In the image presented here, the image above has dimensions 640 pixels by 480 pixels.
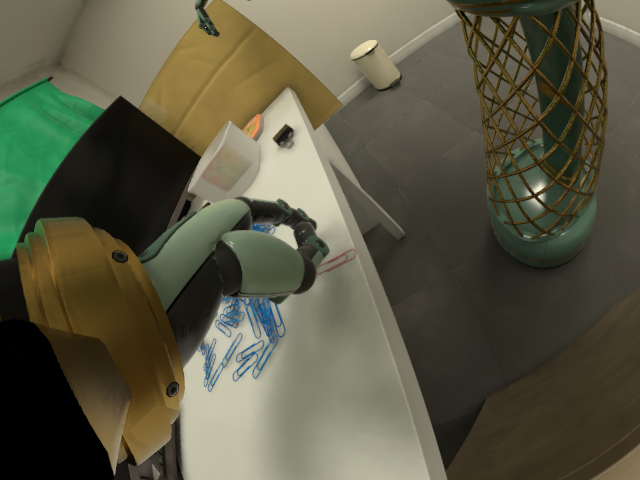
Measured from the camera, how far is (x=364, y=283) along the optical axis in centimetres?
14.9

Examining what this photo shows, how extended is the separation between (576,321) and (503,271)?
0.33 meters

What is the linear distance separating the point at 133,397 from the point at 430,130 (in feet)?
4.67

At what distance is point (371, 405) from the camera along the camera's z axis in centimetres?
10.9

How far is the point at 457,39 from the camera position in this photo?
1256mm

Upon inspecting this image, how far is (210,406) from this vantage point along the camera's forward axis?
0.21 metres

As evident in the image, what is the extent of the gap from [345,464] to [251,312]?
0.16 metres

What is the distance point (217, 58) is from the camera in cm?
44.4

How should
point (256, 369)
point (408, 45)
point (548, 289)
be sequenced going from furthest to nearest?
point (408, 45)
point (548, 289)
point (256, 369)

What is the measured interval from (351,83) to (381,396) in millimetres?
2221

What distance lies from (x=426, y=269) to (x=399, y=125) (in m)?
0.94

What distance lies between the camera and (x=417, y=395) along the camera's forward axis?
109 mm

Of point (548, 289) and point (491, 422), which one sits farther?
point (548, 289)

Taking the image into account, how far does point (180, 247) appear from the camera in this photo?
6.3 cm

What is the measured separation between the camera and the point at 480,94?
351mm

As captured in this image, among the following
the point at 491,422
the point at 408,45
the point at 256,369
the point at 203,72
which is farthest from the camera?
the point at 408,45

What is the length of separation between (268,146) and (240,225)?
1.140 ft

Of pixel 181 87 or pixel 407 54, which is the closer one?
pixel 181 87

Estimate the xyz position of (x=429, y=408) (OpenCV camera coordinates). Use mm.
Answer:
(373, 574, 628)

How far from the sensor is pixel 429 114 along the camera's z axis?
1185 mm

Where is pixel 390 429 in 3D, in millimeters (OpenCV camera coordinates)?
(36, 98, 95)

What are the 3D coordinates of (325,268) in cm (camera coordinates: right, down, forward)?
(0.4, 2.1, 17.9)

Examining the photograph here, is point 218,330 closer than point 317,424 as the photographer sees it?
No
